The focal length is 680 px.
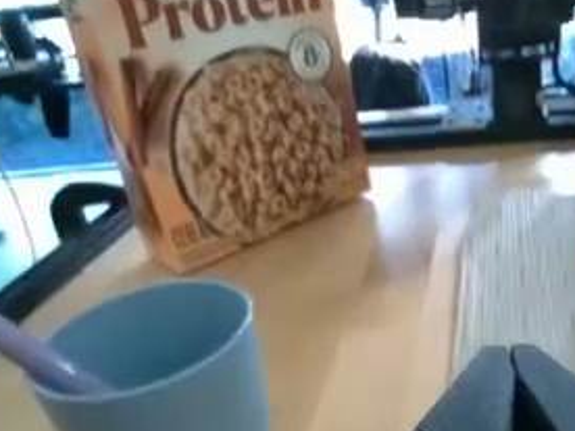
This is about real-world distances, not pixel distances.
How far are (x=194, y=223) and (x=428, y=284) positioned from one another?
19.0cm

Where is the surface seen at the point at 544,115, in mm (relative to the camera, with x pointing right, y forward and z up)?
(276, 696, 110)

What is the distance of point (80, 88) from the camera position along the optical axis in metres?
2.288

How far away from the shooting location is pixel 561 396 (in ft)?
0.257

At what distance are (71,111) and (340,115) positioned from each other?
253.5 centimetres

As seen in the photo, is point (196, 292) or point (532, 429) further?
point (196, 292)

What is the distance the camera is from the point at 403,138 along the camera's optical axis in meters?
0.733

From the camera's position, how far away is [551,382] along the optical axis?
8.3cm

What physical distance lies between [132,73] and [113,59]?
1.5 cm

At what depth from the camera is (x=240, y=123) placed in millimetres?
549

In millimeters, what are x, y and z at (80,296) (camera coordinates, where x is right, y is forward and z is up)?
(-149, 544, -61)

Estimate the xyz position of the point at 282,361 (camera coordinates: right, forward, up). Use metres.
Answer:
(-0.002, 0.406, -0.086)

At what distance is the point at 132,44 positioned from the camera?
0.496 metres

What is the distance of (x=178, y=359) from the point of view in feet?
0.974

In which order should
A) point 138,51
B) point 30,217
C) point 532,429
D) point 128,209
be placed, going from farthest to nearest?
point 30,217
point 128,209
point 138,51
point 532,429

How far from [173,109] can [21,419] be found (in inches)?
9.07

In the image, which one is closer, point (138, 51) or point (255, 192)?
point (138, 51)

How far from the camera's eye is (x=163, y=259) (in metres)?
0.556

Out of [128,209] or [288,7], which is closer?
[288,7]

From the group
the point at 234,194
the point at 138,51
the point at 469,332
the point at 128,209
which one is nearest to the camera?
the point at 469,332

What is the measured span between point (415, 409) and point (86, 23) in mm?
328

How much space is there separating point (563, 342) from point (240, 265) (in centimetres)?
26.7

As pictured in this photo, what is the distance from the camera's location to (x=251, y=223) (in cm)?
56.7
